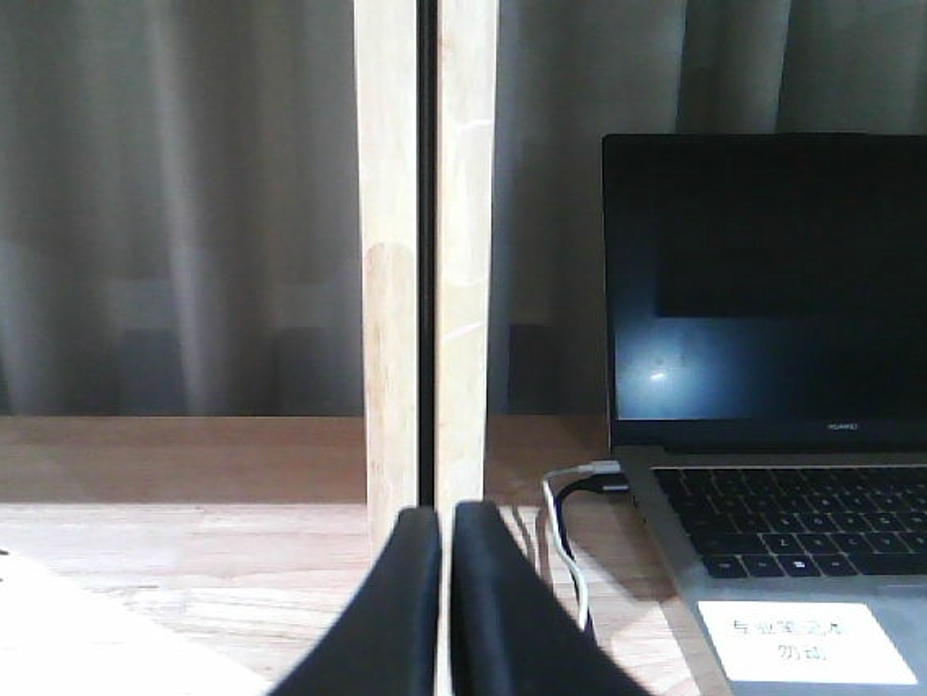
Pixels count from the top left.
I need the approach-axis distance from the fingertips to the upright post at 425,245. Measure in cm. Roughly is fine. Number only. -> 16
